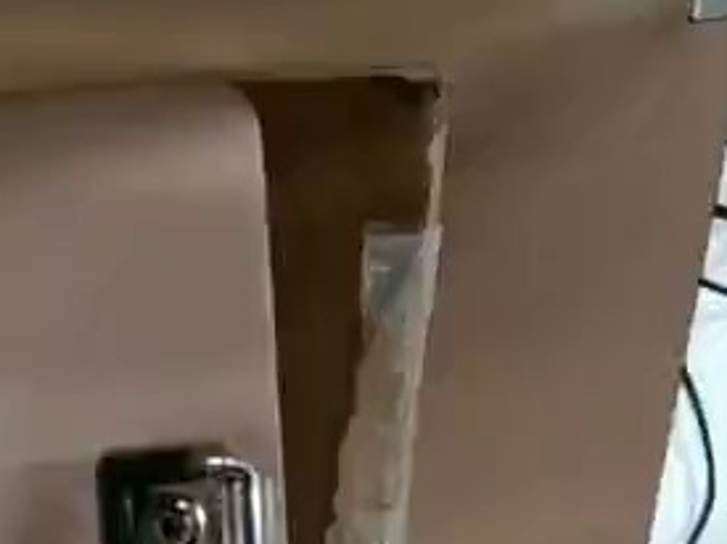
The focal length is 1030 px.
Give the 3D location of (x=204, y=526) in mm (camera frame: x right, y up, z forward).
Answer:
(-24, -39, 151)

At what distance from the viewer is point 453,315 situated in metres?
0.50

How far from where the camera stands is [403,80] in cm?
17.0

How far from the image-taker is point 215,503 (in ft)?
0.50

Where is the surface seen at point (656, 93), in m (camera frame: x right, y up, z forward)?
(0.131, 0.080, 0.491)

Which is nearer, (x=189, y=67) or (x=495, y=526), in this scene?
(x=189, y=67)

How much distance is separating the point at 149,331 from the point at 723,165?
430mm

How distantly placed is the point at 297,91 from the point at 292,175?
0.047ft

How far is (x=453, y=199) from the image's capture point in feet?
1.54

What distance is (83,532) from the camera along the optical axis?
6.27 inches

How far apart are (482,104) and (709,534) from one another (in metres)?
0.36

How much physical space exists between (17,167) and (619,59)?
368 millimetres

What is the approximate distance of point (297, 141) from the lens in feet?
0.58

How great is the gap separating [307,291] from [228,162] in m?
0.03

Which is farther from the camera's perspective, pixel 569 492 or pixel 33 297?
pixel 569 492

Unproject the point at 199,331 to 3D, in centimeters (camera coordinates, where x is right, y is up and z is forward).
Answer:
(-2.6, -0.9, 16.0)

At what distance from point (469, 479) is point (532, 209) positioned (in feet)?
0.51

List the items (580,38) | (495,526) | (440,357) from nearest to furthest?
(580,38) < (440,357) < (495,526)

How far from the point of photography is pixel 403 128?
173mm

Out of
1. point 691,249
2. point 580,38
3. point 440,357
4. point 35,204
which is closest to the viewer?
point 35,204

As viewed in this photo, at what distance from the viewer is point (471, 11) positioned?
0.551 ft

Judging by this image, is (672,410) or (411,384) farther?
(672,410)

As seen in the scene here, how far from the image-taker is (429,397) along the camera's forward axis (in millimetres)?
518
